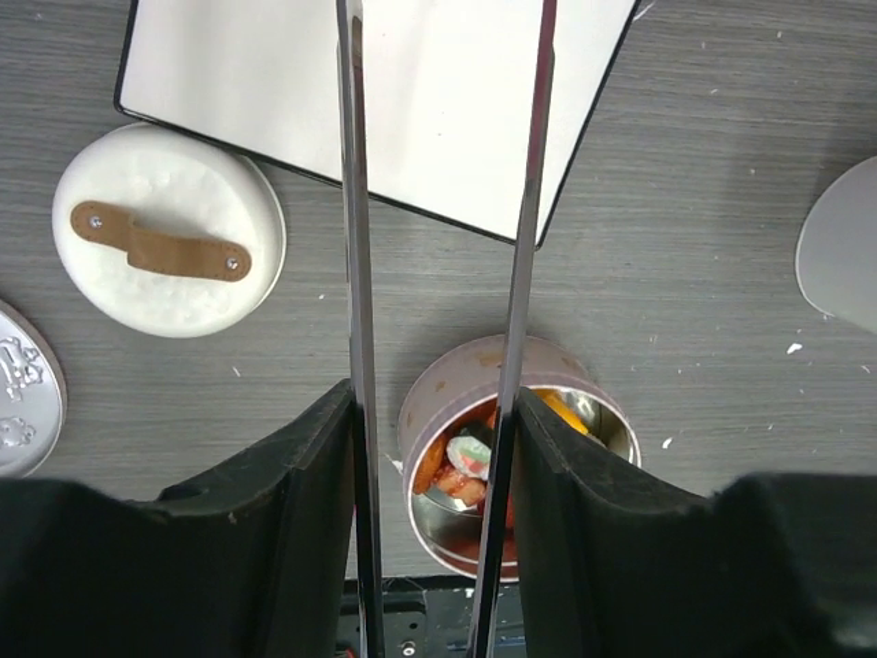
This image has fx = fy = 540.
Operator: Fingertips: closer than 20 inches to the grey disc at [32, 380]? Return a boolean.
Robot: True
Operator: How far does the white lid at [187, 188] sit to either side of the jaws (inches)? Reply in plain English.
Robot: From here, 4.6 inches to the left.
Operator: How far is the white lid at [187, 188] beyond where the jaws currently end, along the gripper axis (inches)? Reply in plain English.
Robot: Approximately 5.2 inches.
